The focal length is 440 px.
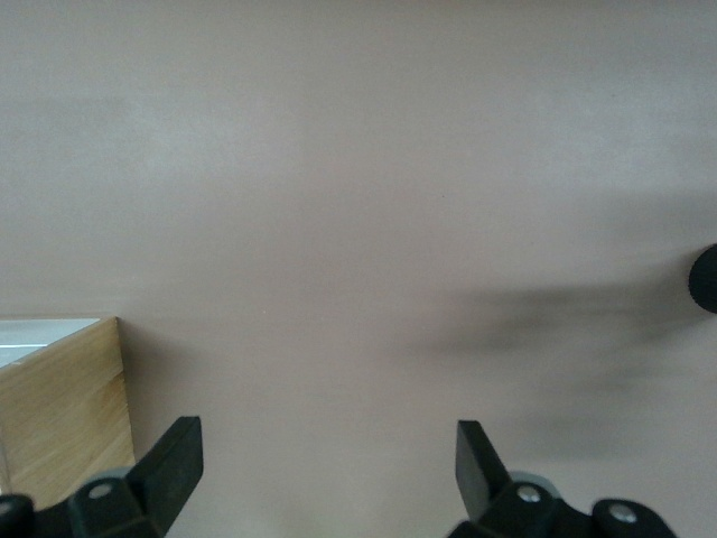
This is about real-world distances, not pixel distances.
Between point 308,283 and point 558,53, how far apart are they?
409 mm

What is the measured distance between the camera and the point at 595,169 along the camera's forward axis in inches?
21.02

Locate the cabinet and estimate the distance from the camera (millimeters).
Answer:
(62, 416), 457 millimeters

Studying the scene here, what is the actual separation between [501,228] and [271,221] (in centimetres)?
28.9

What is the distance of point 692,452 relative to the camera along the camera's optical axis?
60.8 cm

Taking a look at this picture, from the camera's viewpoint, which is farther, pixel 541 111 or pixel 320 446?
pixel 320 446

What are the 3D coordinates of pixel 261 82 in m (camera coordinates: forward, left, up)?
(0.511, 0.118, 0.223)

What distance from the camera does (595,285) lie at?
56.2 centimetres

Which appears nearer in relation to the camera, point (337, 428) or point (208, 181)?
point (208, 181)

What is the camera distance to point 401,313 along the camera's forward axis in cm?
56.6

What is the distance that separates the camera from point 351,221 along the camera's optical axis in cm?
54.3

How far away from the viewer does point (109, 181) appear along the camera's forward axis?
0.531 m

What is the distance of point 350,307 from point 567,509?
463 millimetres

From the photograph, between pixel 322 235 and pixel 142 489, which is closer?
pixel 142 489

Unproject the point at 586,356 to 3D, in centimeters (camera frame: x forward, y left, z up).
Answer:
(58.0, -30.3, -11.6)

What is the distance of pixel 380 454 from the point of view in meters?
0.605

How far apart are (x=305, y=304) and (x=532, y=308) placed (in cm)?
29.7

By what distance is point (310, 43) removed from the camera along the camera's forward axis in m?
0.503
